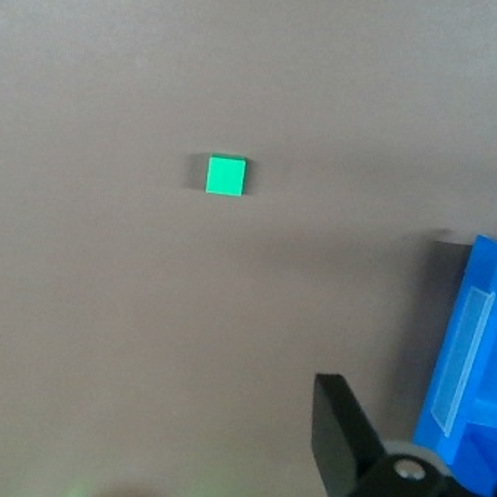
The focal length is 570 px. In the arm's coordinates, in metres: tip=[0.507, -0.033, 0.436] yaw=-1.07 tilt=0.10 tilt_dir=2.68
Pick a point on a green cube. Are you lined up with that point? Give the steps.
Green cube: at (225, 175)
Where the gripper would land: (208, 191)
Gap right in the image ≈ 0.018 m
Gap up in the image ≈ 0.021 m
Image right, in the arm's axes = (cos(yaw), sin(yaw)) = (cos(-1.07), sin(-1.07)) = (0.480, -0.877)
Image up, in the arm's axes = (-sin(yaw), cos(yaw)) = (0.877, 0.480)
Move = gap right × image right + gap up × image up = 0.018 × (0.480, -0.877) + 0.021 × (0.877, 0.480) = (0.027, -0.006) m
Target = tip + move = (0.507, -0.033) + (0.027, -0.006) = (0.534, -0.039) m
Length of the move = √(0.027² + (-0.006)²) = 0.028 m
Lined up (within 0.02 m)? 0.028 ≥ 0.02, so no
